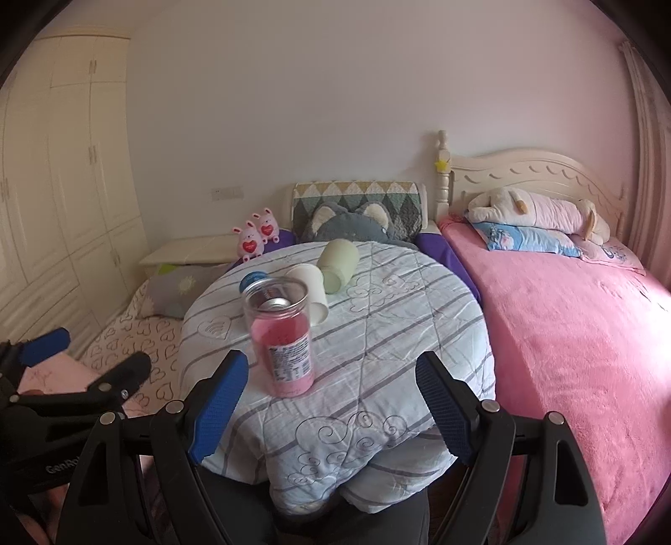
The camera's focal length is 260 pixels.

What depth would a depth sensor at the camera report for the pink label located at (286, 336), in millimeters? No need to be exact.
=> 243 mm.
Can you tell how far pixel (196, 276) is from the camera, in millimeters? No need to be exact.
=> 1183 mm.
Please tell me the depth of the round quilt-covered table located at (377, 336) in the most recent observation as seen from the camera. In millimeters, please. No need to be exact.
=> 368 mm.
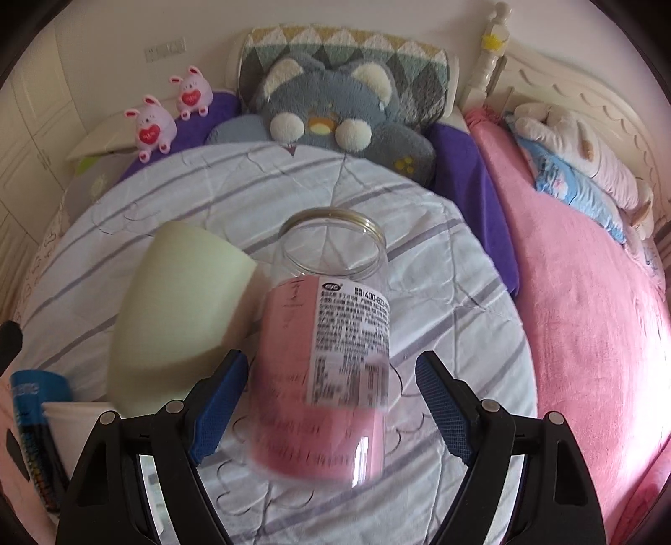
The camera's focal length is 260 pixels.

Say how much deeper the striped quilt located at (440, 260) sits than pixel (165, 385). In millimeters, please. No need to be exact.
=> 100 mm.
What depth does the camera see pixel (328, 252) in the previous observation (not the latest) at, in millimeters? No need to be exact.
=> 495 mm.
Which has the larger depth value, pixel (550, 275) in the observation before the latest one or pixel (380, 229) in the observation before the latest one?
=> Pixel (380, 229) in the observation before the latest one.
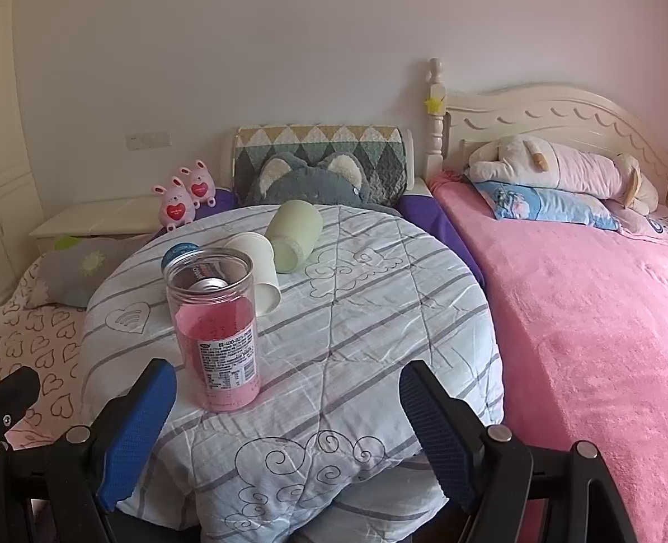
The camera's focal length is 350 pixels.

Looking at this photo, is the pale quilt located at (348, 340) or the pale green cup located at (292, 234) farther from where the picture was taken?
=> The pale green cup.
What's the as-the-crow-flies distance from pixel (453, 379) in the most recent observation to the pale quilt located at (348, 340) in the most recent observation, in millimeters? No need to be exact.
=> 117 mm.
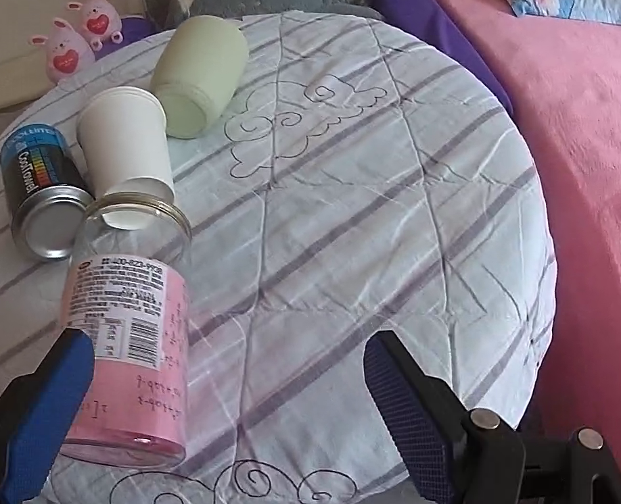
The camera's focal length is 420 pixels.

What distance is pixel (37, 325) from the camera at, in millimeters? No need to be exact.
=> 223 mm.
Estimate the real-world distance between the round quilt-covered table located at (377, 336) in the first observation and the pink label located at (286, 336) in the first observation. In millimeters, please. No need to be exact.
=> 169 mm.
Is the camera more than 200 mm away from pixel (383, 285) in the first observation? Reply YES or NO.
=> YES.
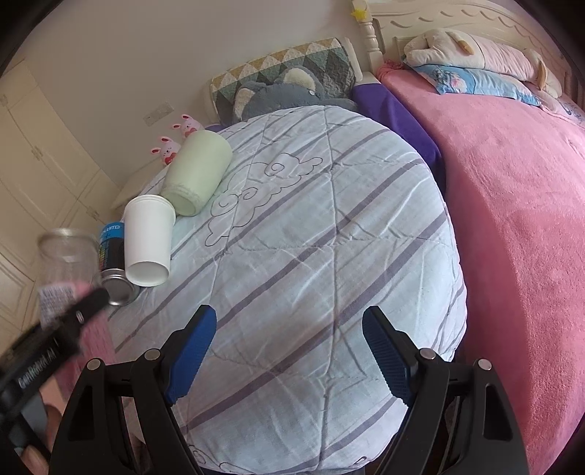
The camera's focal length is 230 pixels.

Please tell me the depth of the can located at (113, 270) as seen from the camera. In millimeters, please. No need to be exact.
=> 194 mm.
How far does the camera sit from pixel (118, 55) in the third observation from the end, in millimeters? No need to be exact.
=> 1146 mm.
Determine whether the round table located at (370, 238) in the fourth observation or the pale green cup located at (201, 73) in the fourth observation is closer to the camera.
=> The round table.
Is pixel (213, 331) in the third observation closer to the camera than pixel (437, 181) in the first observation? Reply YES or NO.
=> YES.
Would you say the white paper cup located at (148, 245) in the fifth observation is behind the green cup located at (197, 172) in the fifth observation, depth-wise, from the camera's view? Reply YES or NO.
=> NO.
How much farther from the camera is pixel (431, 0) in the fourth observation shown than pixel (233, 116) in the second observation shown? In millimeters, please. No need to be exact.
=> 195 mm.
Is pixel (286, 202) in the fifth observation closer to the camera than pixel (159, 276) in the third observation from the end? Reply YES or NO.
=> YES.
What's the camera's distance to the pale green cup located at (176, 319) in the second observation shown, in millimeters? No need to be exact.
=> 103 mm.
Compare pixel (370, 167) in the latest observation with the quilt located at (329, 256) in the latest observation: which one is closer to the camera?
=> The quilt located at (329, 256) in the latest observation.
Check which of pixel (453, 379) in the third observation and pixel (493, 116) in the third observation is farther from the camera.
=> Pixel (493, 116) in the third observation.
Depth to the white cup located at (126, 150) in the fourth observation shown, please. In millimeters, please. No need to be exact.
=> 247 mm.
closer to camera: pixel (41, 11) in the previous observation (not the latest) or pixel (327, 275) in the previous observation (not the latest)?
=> Pixel (327, 275) in the previous observation (not the latest).
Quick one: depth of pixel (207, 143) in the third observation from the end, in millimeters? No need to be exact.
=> 1382 mm.
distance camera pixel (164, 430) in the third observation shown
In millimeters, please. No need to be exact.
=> 251 mm.
